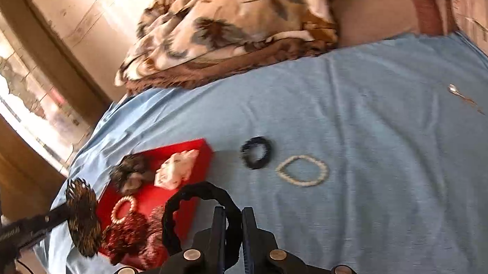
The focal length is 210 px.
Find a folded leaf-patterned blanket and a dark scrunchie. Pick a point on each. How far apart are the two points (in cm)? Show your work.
Folded leaf-patterned blanket: pixel (234, 8), depth ≈ 41.2 cm
Dark scrunchie: pixel (256, 152), depth ≈ 33.2 cm
Difference across the image ≈ 34.3 cm
Depth difference = 41.2 - 33.2 = 8.0 cm
Distance = √(difference across the image² + depth difference²) = √(34.3² + 8.0²) = 35.2 cm
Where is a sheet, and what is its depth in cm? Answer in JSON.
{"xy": [372, 126], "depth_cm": 25.5}
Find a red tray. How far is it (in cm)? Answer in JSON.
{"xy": [199, 161], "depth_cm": 33.7}
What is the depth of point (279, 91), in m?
0.408
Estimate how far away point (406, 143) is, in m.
0.210
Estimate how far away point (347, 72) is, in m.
0.351
